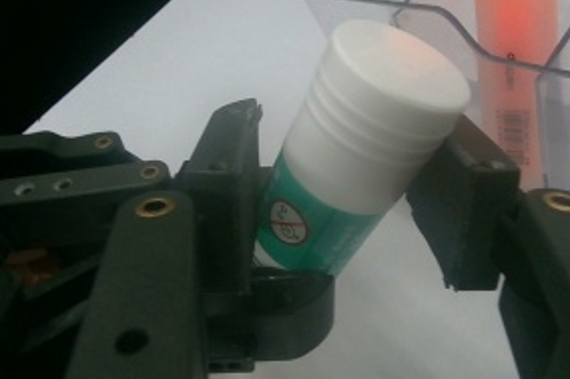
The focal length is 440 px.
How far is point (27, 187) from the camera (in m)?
0.117
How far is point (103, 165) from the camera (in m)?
0.128
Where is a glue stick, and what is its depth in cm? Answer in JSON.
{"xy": [386, 99], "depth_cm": 7.3}
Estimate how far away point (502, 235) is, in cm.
7.4
